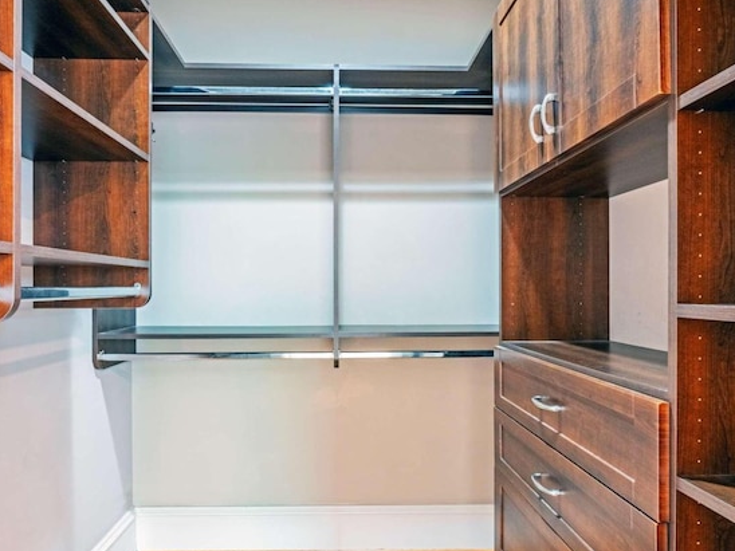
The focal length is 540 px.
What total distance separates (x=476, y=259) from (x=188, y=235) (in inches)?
48.8

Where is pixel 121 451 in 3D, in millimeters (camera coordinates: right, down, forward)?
(-1006, 718, 2177)

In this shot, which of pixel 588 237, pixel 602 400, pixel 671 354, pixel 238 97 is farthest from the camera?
pixel 238 97

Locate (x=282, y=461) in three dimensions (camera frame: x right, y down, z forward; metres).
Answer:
(-0.37, 0.80, 2.31)

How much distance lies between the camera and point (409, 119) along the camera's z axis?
7.70 ft

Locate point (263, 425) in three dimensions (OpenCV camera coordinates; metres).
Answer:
(-0.45, 0.65, 2.30)

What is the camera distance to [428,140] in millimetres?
2353

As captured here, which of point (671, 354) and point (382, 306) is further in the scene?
point (382, 306)

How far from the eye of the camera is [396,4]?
2.38m

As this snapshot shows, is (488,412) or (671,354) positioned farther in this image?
(488,412)

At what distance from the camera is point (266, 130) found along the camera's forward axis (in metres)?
2.31

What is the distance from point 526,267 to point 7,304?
1287mm

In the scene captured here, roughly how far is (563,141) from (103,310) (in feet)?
5.45

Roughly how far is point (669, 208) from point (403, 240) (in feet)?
5.01

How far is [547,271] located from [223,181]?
4.57 ft

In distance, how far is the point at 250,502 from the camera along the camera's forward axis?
2297 mm

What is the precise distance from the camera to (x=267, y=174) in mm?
2309

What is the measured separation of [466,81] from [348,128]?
1.73 feet

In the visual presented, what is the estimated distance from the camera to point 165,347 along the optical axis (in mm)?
2300

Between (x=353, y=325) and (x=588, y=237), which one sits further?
(x=353, y=325)

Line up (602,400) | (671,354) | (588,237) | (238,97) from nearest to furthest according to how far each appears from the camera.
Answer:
(671,354) < (602,400) < (588,237) < (238,97)

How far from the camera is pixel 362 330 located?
2.10 m

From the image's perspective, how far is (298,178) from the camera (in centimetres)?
232
